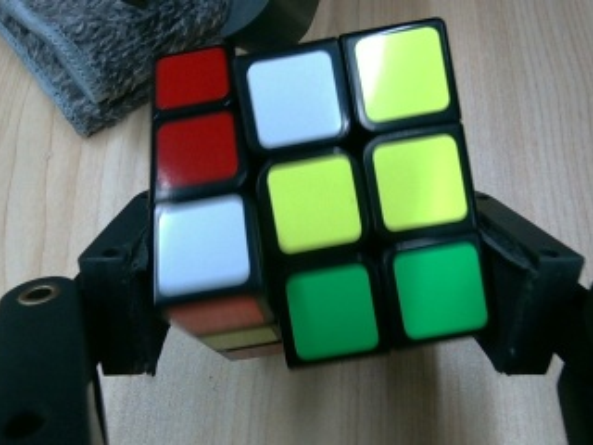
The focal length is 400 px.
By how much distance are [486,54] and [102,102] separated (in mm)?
146

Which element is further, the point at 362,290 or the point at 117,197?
the point at 117,197

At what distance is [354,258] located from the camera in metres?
0.064

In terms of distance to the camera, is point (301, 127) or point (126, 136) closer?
point (301, 127)

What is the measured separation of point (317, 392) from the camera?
0.116m

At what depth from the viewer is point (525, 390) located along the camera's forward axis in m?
0.111

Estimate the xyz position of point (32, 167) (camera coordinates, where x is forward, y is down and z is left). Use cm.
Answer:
(15.9, -2.2, 10.8)

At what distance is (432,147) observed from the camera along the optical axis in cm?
6.4

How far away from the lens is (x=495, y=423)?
10.9 centimetres

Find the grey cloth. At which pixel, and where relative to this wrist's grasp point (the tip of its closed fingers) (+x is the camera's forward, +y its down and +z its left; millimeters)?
(91, 56), offset (26, -52, 71)

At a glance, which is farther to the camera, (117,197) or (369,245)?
(117,197)

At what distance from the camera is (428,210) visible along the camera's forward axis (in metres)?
0.064

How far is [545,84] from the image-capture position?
0.147 metres

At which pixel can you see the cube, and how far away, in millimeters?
(315, 195), 63 millimeters

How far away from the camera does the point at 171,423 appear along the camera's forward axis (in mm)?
117

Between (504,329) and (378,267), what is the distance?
0.081 feet

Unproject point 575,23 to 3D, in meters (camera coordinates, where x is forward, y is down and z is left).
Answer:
(0.155, -0.075, -0.105)

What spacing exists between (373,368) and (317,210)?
72 mm
